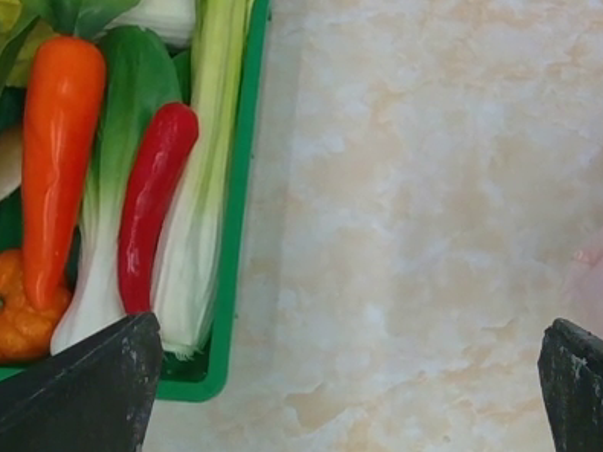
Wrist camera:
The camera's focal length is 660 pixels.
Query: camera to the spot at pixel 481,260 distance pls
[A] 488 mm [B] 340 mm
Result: A
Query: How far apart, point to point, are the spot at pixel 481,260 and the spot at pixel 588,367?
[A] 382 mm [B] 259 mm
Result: A
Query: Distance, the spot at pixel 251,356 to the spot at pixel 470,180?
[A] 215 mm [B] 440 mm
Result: A
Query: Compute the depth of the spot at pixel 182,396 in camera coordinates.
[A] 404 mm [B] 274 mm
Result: A
